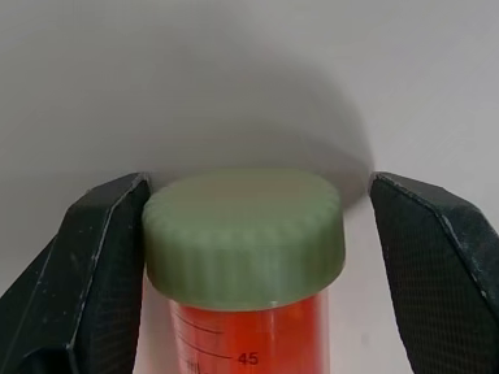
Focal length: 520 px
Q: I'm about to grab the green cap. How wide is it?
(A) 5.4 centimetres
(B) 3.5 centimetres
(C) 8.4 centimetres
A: (B) 3.5 centimetres
